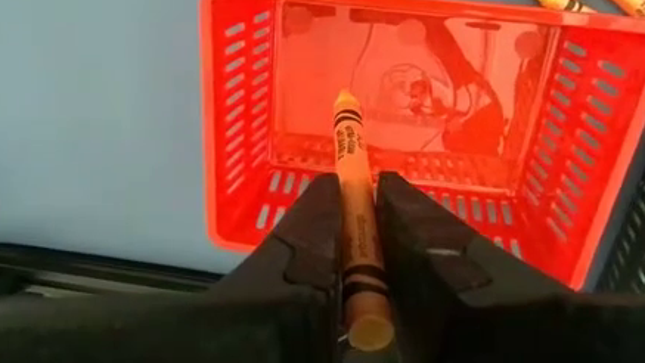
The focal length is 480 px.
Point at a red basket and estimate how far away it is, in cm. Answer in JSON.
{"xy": [434, 123], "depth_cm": 22.7}
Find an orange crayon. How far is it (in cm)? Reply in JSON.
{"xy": [349, 158], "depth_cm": 11.3}
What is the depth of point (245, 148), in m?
0.217
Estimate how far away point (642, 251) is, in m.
0.200
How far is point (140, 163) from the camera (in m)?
0.263
